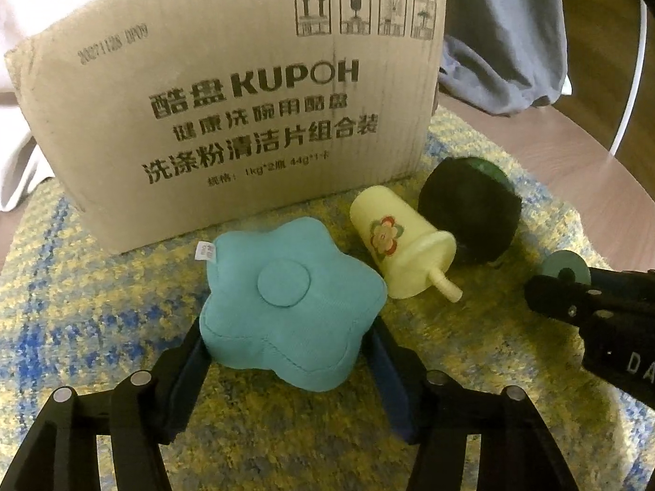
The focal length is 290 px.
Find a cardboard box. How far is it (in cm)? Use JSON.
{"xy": [198, 97], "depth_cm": 11.6}
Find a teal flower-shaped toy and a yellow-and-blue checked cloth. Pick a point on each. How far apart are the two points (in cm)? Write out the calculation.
Teal flower-shaped toy: at (292, 307), depth ≈ 10.6 cm
Yellow-and-blue checked cloth: at (268, 458), depth ≈ 9.8 cm
Offset across the image ≈ 6.7 cm
Depth offset = 10.6 − 9.8 = 0.8 cm
Total distance = √(offset across the image² + depth offset²) = √(6.7² + 0.8²) = 6.7 cm
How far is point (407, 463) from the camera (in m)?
0.089
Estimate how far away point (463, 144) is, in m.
0.235
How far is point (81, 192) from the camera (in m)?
0.130
